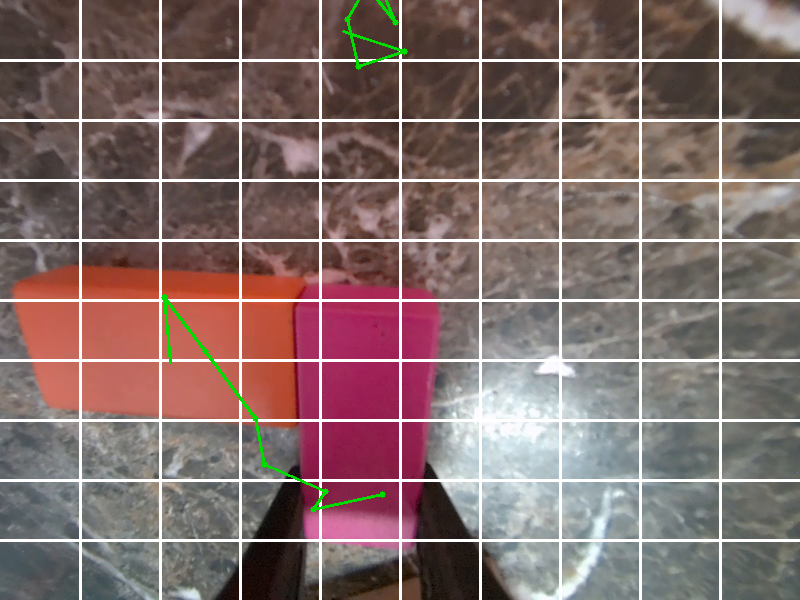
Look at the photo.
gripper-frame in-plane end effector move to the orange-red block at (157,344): left by 1.7 inches / up by 1.8 inches
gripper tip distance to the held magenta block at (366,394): 1.5 inches
